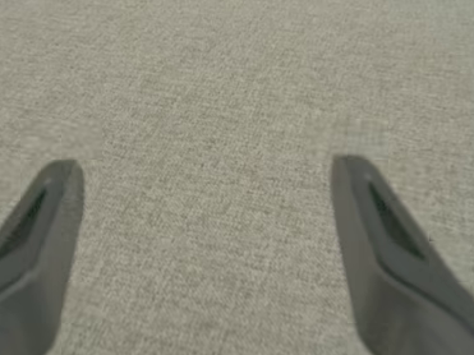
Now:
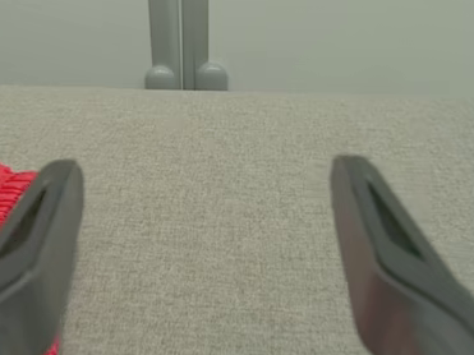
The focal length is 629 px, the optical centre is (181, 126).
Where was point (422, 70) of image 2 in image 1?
out of view
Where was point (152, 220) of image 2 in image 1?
[447, 191]
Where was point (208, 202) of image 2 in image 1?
out of view
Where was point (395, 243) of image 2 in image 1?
on the gripper
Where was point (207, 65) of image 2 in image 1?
out of view
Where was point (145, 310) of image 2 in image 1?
out of view
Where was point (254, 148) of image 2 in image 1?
out of view
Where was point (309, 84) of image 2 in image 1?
out of view
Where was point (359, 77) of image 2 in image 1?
out of view
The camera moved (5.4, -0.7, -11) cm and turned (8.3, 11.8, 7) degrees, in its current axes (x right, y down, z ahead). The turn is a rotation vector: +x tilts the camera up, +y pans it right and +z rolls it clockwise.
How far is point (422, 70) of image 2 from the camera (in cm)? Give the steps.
Same point in image 1: out of view, so can't triangulate
Depth by eye ~ 74.8 cm
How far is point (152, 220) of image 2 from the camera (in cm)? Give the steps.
Same point in image 1: (447, 191)
Lens distortion: small
With the camera's turn undone = (447, 191) rotated by (-8.3, -11.8, -7) degrees = (320, 254)
Shift in x = 320 - 152 = 168 px
Pixels from centre = 320 - 181 = 139 px
Depth = (focal length * move right - pixels from centre * move ahead) / shift = (629 * 5.4 - 139 * (-11)) / 168 = (3396.6 - (-1529)) / 168 = 4925.6 / 168 = 29.3 cm
